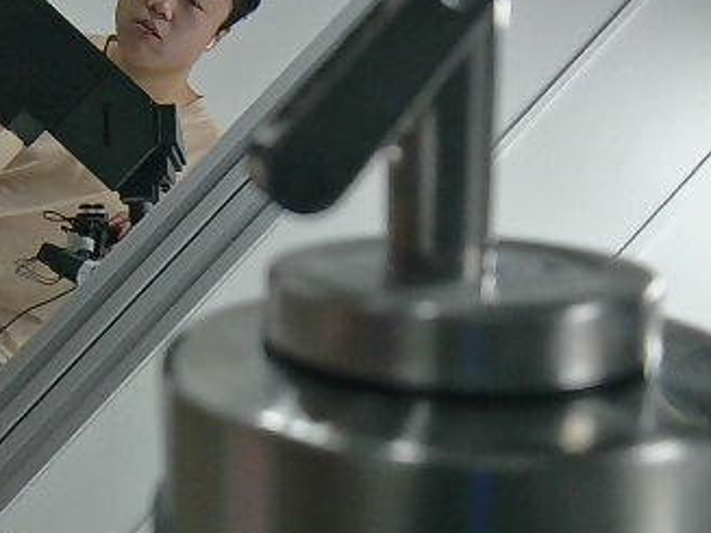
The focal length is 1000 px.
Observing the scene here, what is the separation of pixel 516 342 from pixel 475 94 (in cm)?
5.1

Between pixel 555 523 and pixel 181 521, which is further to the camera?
pixel 181 521

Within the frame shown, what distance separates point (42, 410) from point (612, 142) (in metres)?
2.277

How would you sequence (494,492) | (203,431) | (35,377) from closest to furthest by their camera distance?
(494,492) → (203,431) → (35,377)

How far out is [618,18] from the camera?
105.55 inches

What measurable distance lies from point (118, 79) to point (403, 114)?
3.664ft

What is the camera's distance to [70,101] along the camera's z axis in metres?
1.254

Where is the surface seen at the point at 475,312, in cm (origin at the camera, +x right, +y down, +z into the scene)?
(2.4, 0.9, 20.7)

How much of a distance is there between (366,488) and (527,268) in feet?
0.240

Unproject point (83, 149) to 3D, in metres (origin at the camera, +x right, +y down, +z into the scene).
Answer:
(-0.338, -0.146, 1.249)

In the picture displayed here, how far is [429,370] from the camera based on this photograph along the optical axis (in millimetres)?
207

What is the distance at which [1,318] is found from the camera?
1.657 meters

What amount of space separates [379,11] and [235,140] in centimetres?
42.9

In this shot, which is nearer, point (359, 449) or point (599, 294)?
point (359, 449)

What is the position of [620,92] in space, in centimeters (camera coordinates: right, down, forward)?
(68.6, -44.8, 267.7)

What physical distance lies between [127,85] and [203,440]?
1.104 m

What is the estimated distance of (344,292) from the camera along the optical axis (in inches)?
8.51

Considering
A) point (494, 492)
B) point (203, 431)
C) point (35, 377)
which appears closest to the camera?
point (494, 492)

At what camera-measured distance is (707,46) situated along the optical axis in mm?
2710

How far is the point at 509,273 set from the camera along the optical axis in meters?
0.231

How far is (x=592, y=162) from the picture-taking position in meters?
2.658

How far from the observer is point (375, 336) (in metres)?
0.209
